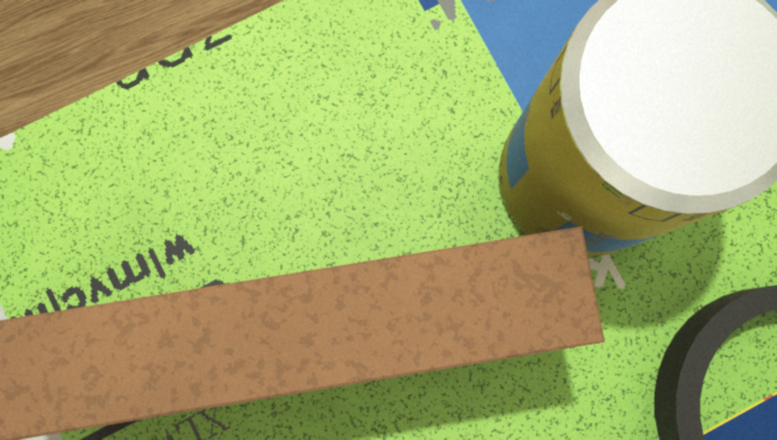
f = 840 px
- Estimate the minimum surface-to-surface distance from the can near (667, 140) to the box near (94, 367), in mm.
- 5mm
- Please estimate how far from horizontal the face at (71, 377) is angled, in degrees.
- 0 deg
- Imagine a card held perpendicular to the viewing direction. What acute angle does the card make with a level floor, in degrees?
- 8 deg
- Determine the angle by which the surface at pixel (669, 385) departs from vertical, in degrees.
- 0 deg
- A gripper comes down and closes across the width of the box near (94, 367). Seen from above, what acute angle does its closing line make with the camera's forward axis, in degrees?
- 9 deg
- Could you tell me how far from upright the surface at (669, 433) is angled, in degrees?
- 0 deg
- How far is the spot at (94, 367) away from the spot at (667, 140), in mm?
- 168mm
